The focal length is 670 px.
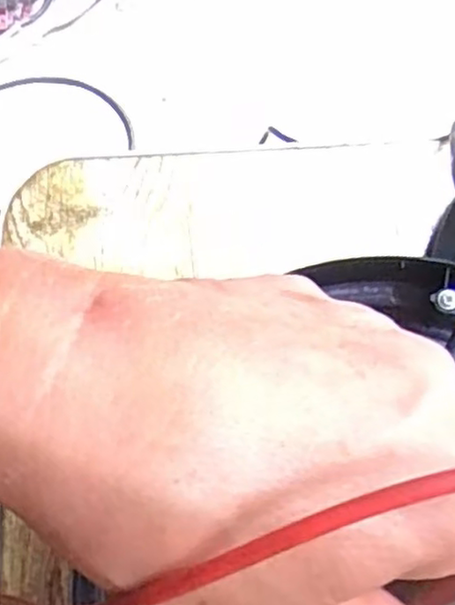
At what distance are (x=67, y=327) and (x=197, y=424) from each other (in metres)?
0.030

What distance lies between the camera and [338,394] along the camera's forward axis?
130 millimetres

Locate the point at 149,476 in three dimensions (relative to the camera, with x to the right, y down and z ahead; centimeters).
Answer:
(-1.3, 2.9, 11.4)

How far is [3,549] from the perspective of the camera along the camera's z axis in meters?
0.268

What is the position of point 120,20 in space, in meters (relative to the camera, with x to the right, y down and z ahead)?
(-0.152, -0.400, 0.927)

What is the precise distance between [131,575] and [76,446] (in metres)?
0.026

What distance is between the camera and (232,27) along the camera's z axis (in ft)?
3.090

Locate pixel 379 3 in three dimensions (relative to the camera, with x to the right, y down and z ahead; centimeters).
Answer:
(21.8, -42.8, 94.7)

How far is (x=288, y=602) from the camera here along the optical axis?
4.93 inches

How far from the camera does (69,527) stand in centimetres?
11.9

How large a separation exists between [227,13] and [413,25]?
265mm

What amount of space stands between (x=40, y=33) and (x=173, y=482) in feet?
2.967

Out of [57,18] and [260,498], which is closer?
[260,498]

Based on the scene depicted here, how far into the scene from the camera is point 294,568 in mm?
122

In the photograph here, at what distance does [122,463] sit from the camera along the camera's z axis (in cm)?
11.4

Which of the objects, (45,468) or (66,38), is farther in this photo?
(66,38)

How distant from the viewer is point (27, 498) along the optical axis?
0.389 ft

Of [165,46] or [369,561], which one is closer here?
[369,561]

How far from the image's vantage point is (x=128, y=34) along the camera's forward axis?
3.057 feet
